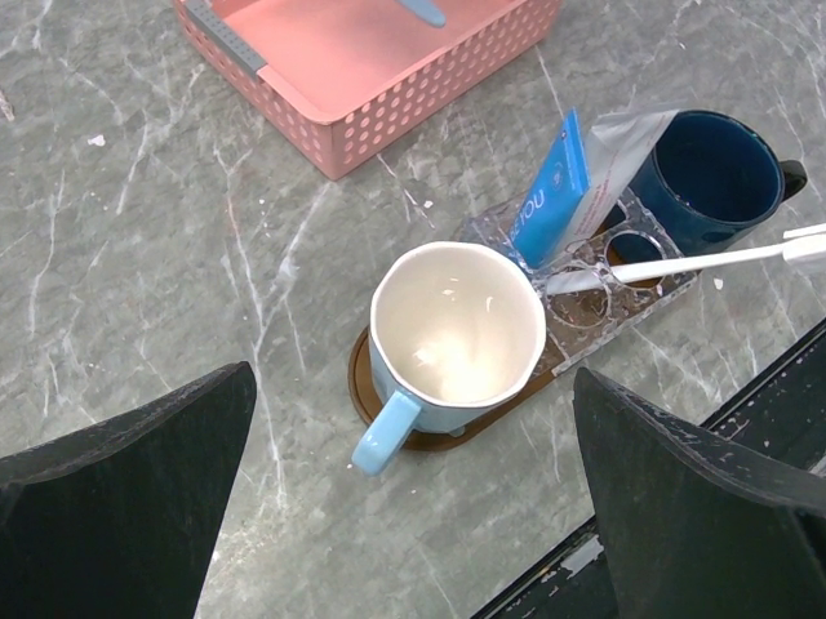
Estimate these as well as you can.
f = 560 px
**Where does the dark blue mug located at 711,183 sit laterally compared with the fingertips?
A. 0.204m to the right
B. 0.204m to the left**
A.

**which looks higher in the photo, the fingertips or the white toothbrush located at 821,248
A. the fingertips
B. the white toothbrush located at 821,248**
B.

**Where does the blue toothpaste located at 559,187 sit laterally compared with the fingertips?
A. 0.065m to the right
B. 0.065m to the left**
A.

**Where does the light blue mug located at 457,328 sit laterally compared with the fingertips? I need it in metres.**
0.017m to the right

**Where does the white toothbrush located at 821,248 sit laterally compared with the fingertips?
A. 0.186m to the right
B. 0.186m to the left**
A.

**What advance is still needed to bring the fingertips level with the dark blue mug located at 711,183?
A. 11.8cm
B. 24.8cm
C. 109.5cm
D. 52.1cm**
B.

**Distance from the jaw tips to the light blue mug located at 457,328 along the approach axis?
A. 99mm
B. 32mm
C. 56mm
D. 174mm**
A.

